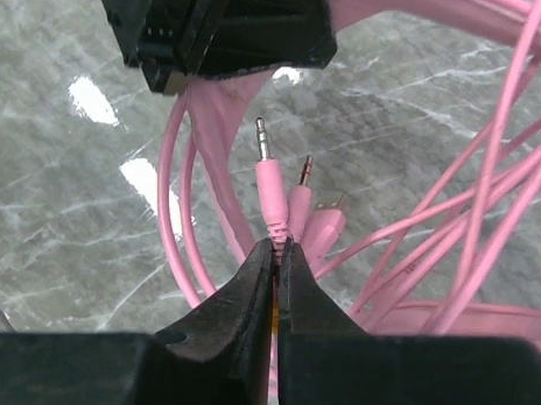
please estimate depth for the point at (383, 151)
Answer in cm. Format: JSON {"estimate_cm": 32.7}
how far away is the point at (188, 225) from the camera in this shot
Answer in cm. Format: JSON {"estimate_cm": 20.8}
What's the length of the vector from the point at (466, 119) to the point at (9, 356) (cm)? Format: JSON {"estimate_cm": 33.5}
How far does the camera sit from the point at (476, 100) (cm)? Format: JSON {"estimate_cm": 31.9}
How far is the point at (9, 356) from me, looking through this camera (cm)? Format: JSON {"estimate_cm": 3.5}
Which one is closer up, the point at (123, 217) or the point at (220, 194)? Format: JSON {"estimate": "point at (220, 194)"}
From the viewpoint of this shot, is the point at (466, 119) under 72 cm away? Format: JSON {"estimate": true}
